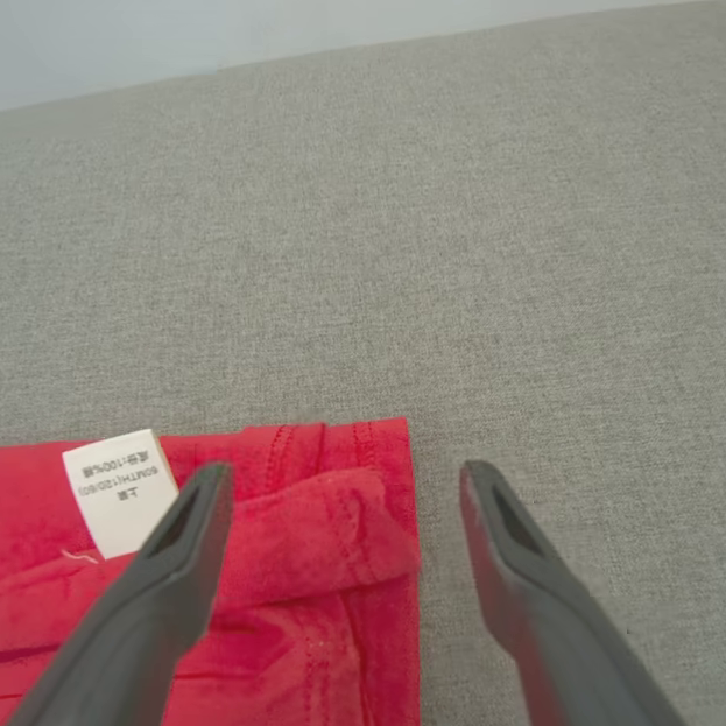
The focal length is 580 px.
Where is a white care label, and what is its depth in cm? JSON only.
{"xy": [119, 476], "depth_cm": 14.8}
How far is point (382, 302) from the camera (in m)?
0.218
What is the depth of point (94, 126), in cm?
32.5
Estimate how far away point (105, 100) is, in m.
0.350
